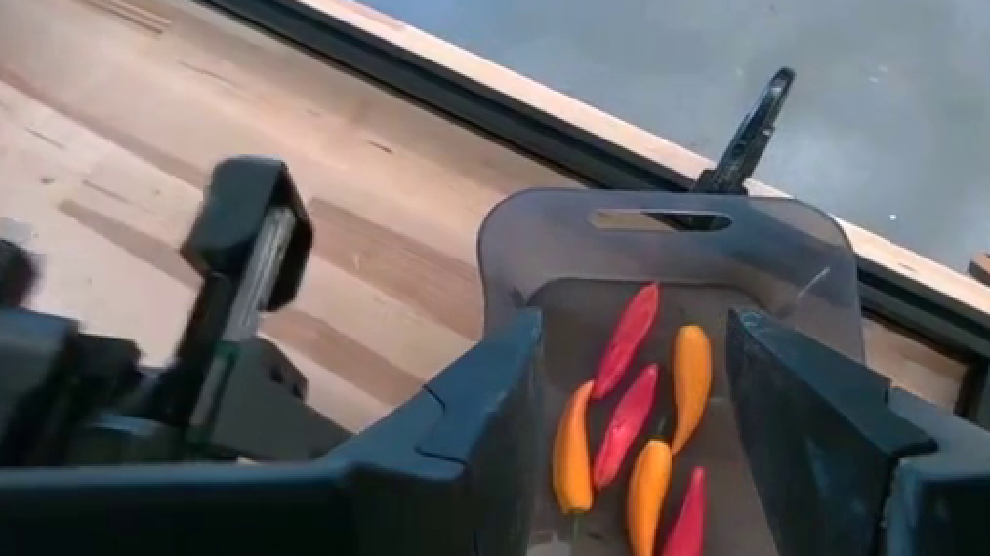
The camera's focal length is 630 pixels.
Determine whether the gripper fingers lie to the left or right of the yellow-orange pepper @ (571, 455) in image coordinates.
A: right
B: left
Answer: A: right
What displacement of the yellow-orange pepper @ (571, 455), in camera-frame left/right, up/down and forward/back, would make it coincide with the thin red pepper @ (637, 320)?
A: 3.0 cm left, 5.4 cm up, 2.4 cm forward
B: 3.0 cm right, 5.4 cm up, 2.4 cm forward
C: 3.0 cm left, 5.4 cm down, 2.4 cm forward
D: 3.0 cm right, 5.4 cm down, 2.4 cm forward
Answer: B: 3.0 cm right, 5.4 cm up, 2.4 cm forward
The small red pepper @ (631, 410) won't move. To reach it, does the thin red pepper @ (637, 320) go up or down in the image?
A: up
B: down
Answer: B: down
